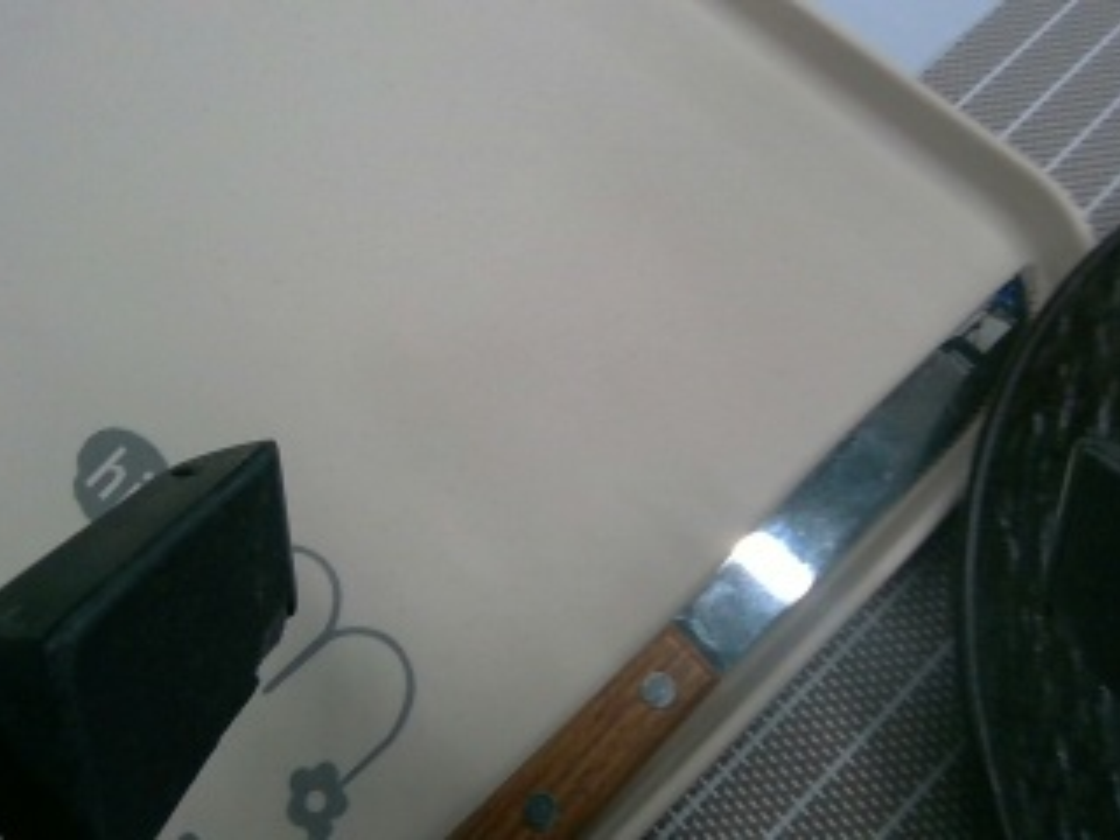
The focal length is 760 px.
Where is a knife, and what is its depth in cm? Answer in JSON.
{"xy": [572, 778], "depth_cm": 12.7}
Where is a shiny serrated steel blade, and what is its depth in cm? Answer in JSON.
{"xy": [799, 547], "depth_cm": 14.6}
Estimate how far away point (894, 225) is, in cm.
16.9
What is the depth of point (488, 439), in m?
0.16
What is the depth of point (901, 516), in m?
0.14
